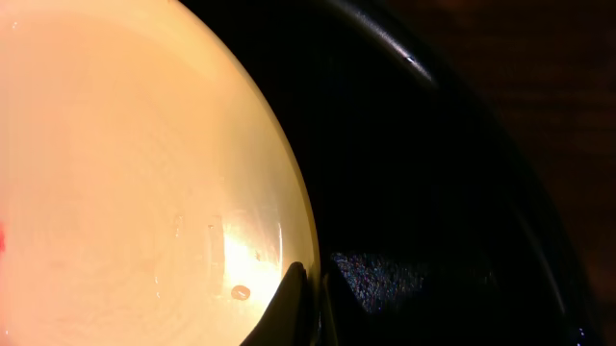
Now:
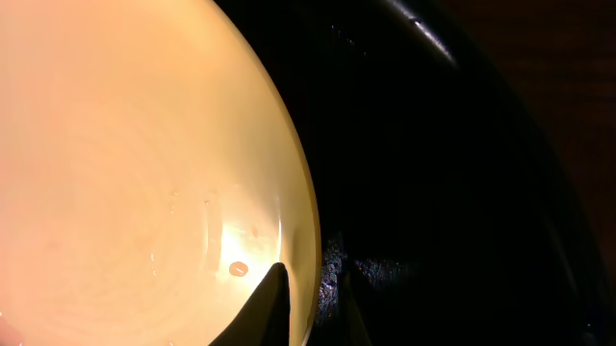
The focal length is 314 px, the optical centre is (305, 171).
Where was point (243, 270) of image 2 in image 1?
[246, 294]
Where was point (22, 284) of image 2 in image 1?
[27, 302]
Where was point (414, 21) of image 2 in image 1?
[407, 58]
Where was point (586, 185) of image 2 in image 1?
[573, 209]
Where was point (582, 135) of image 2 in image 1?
[568, 162]
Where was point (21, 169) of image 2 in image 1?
[31, 191]
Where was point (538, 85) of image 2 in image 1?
[525, 115]
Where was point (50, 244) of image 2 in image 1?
[56, 264]
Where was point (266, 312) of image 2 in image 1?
on the gripper
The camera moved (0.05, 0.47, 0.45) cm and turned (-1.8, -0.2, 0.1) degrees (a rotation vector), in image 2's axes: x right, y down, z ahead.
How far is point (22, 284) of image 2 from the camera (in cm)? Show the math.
In image 1: (27, 302)
Lens distortion: small
With the camera's turn undone = (27, 302) rotated by (1.8, 0.2, -0.1) degrees = (33, 291)
Shift in x = 33 - 22 = 11 px
Pixels from centre = 33 - 305 = -272 px
Depth = (focal length · move right - pixels from centre · move ahead) / shift = (314 · 0.05 - (-272) · 0.45) / 11 = (15.7 - (-122.4)) / 11 = 138.1 / 11 = 12.6 cm
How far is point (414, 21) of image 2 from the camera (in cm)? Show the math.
In image 1: (407, 58)
Lens distortion: small
With the camera's turn undone = (407, 58) rotated by (1.8, 0.2, -0.1) degrees = (409, 46)
Shift in y = 46 - 21 = 25 px
Pixels from centre = 46 - 171 = -125 px
Depth = (focal length · move down - pixels from centre · move ahead) / shift = (314 · 0.47 - (-125) · 0.45) / 25 = (147.58 - (-56.25)) / 25 = 203.83 / 25 = 8.2 cm
